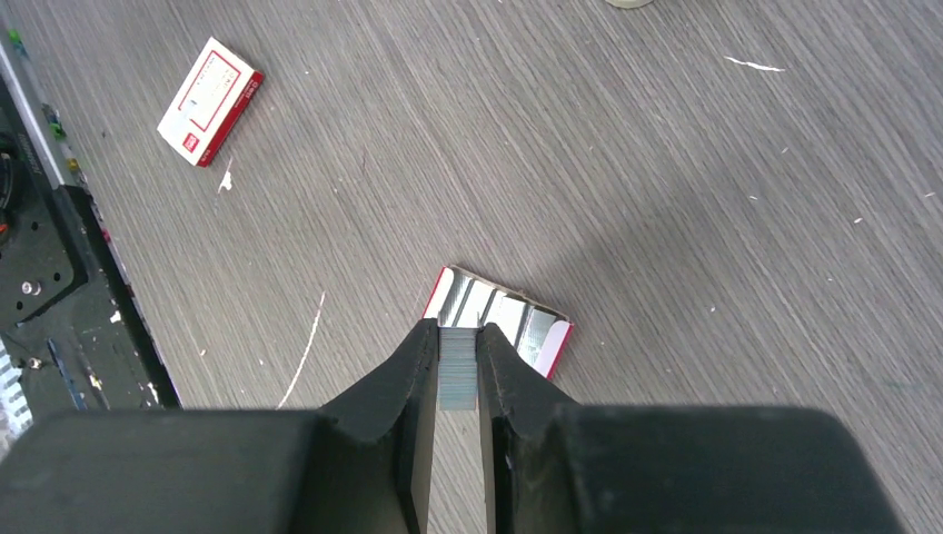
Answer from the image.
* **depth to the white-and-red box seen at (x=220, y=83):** 28.1 centimeters
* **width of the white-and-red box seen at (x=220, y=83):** 4.0 centimeters
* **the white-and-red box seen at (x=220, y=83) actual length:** 6.8 centimeters
